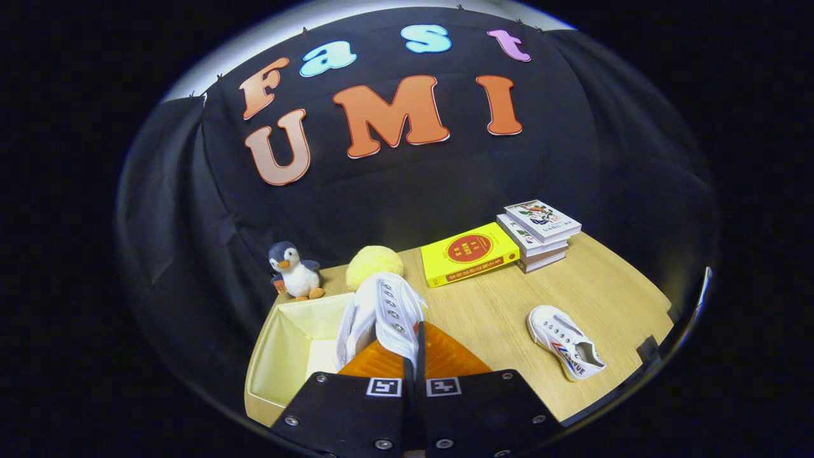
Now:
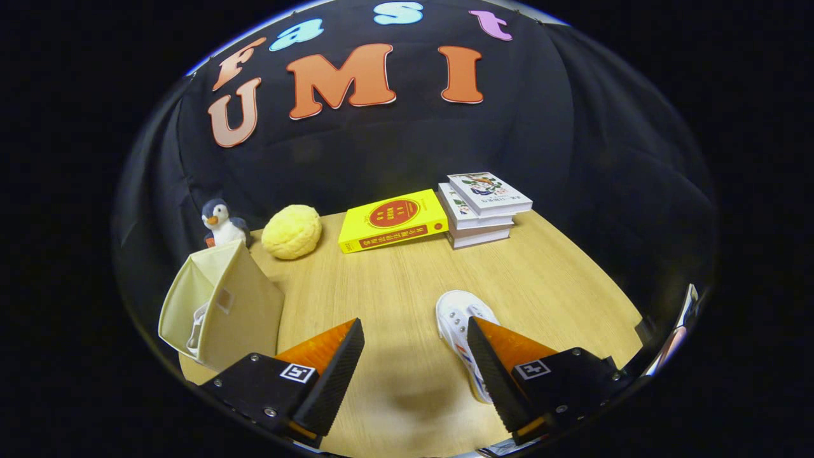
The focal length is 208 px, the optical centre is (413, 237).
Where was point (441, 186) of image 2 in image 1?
[500, 217]
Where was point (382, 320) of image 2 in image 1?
[485, 338]
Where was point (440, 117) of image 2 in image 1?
[488, 151]
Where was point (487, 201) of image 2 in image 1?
[548, 230]
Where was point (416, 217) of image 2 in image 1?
[492, 251]
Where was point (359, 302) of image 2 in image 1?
[460, 327]
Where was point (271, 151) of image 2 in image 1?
[329, 190]
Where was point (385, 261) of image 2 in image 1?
[470, 290]
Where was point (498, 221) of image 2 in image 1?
[557, 245]
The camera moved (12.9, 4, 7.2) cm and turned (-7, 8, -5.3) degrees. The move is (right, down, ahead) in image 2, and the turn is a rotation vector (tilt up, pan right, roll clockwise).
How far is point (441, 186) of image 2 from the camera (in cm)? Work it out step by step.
Match in image 1: (500, 217)
Lens distortion: too large to triangulate
Depth by eye ≈ 64.6 cm
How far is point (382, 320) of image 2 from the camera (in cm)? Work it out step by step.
Match in image 1: (485, 338)
Lens distortion: too large to triangulate
Depth by eye ≈ 32.8 cm
